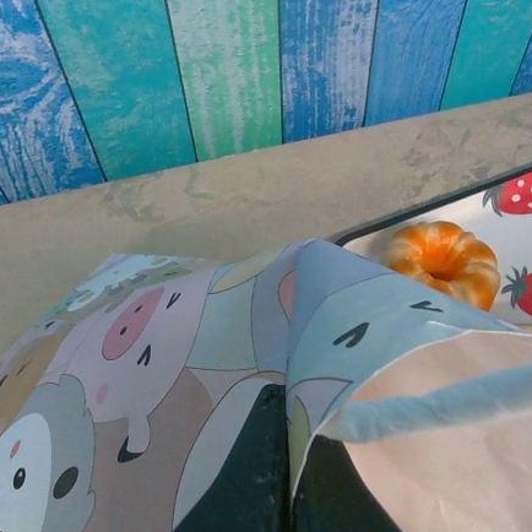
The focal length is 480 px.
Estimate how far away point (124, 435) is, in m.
0.137
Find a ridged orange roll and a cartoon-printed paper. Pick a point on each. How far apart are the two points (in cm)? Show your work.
Ridged orange roll: at (434, 254), depth ≈ 35.8 cm
Cartoon-printed paper: at (162, 407), depth ≈ 13.6 cm
Difference across the image ≈ 15.2 cm
Depth difference = 35.8 - 13.6 = 22.2 cm
Total distance = √(difference across the image² + depth difference²) = √(15.2² + 22.2²) = 26.9 cm
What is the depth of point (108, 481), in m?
0.129
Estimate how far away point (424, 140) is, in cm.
50.3
